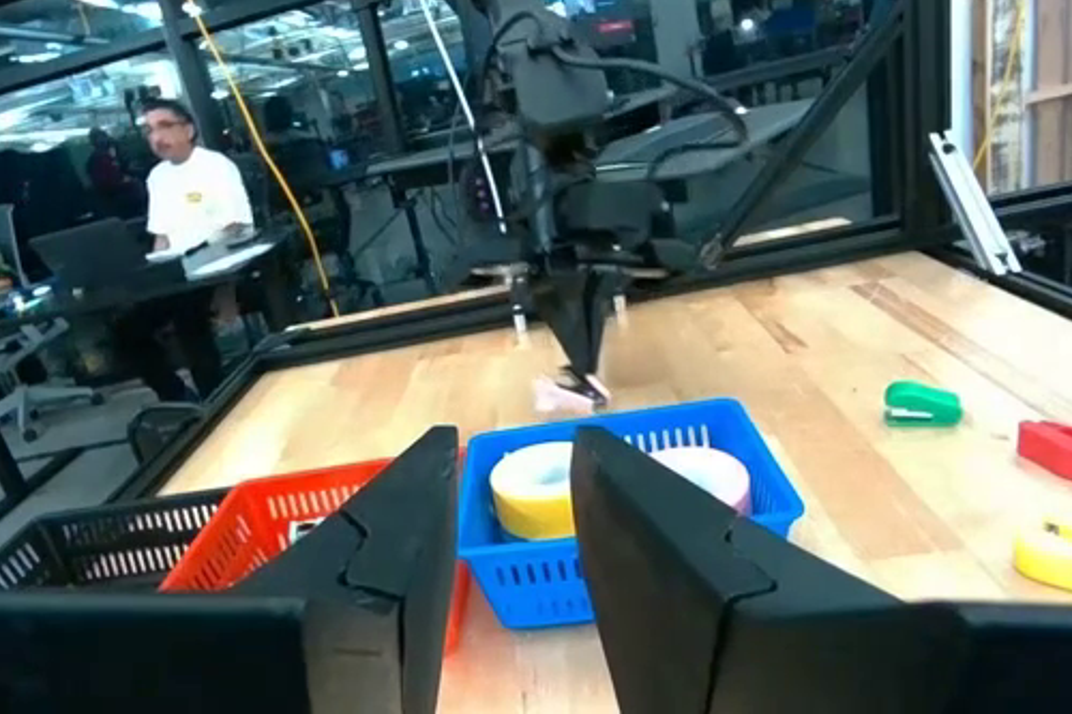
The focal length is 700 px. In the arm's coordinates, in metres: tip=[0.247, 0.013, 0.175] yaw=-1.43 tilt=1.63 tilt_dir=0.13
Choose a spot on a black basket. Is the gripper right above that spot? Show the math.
Black basket: at (110, 545)
Spot straight below the gripper: below the image
Offset right in the image ≈ -0.273 m
Offset up in the image ≈ 0.294 m
Image right, in the arm's axes = (cos(yaw), sin(yaw)) = (cos(-1.43), sin(-1.43)) = (0.140, -0.990)
Image up, in the arm's axes = (-sin(yaw), cos(yaw)) = (0.990, 0.140)
Move = offset right × image right + offset up × image up = -0.273 × (0.140, -0.990) + 0.294 × (0.990, 0.140) = (0.253, 0.311) m
New position = tip + move = (0.247, 0.013) + (0.253, 0.311) = (0.500, 0.324) m
Distance to move = √(0.253² + 0.311²) = 0.401 m
Lined up (within 0.02 m)? 0.401 ≥ 0.02, so no
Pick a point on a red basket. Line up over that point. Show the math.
Red basket: at (243, 539)
Spot straight below the gripper: below the image
Offset right in the image ≈ -0.170 m
Offset up in the image ≈ 0.261 m
Image right, in the arm's axes = (cos(yaw), sin(yaw)) = (cos(-1.43), sin(-1.43)) = (0.140, -0.990)
Image up, in the arm's axes = (-sin(yaw), cos(yaw)) = (0.990, 0.140)
Move = offset right × image right + offset up × image up = -0.170 × (0.140, -0.990) + 0.261 × (0.990, 0.140) = (0.235, 0.205) m
New position = tip + move = (0.247, 0.013) + (0.235, 0.205) = (0.482, 0.218) m
Distance to move = √(0.235² + 0.205²) = 0.312 m
Already lined up (within 0.02 m)? 0.312 ≥ 0.02, so no
